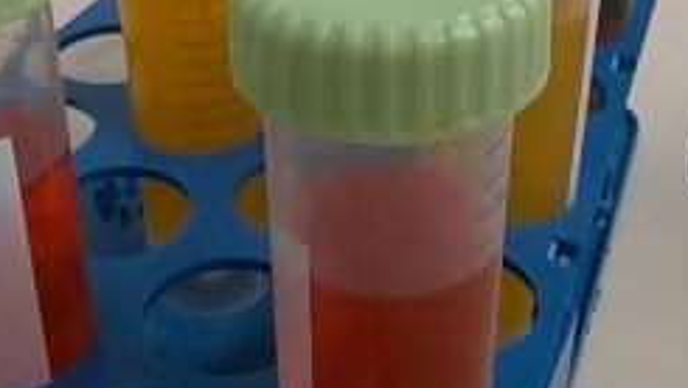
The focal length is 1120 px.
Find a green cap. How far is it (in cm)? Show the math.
Pixel: (383, 23)
Edge pixels: (231, 26), (548, 26)
Size in pixels = 548 - 231 = 317 px
Actual size ≈ 3.3 cm
Depth = focal length × actual size / size in pixels = 1120 × 3.3 / 317 = 11.7 cm
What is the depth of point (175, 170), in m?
0.218
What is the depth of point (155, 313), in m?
0.184
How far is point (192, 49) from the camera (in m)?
0.219
